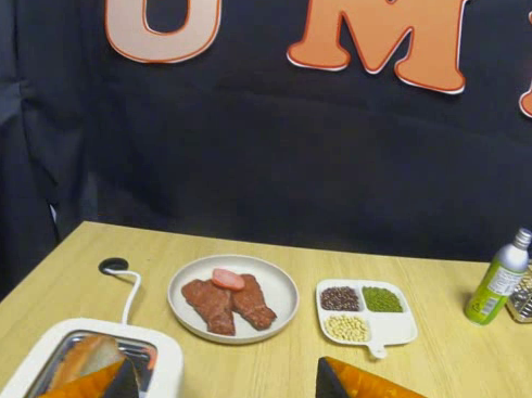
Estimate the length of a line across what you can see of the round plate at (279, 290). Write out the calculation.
Physical size ≈ 19.8 cm
Opposite edges: (168, 299), (298, 299)
Apparent size = 298 − 168 = 130 px
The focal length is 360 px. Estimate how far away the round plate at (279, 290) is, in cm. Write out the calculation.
Depth = focal length × physical size ÷ apparent size = 360 × 19.8 ÷ 130 = 54.8 cm
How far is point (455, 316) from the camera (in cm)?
51.3
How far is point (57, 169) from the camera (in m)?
0.842
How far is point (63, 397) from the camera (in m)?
0.105
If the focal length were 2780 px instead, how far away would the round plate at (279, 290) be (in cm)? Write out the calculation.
Depth = focal length × physical size ÷ apparent size = 2780 × 19.8 ÷ 130 = 423.4 cm
